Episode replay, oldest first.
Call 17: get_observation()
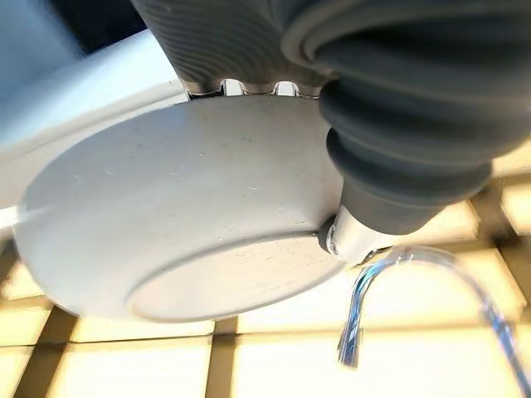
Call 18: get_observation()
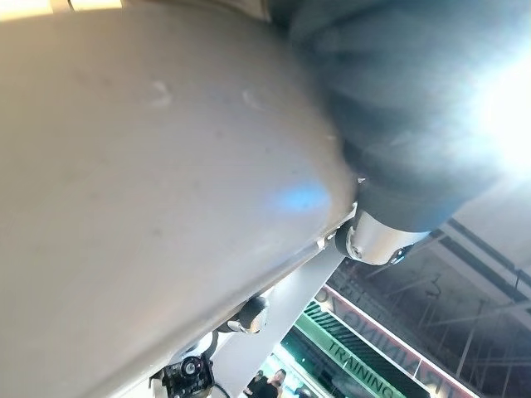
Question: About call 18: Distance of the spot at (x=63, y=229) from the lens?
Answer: 6.2 cm

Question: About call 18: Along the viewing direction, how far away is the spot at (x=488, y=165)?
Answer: 9.5 cm

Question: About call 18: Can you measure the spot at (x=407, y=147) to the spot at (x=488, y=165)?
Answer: 3.0 cm

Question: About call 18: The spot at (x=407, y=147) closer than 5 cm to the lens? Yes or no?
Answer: No

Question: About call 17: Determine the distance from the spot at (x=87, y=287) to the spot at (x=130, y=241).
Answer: 3.7 cm

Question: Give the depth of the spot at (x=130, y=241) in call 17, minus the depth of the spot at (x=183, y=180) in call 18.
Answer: 2.9 cm

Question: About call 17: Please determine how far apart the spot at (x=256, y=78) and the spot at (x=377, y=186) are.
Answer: 5.9 cm

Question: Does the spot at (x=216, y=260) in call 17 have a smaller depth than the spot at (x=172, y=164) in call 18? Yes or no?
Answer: No

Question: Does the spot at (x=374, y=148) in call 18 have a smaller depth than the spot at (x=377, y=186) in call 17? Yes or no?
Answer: No

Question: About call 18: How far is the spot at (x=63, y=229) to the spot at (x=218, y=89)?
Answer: 6.0 cm

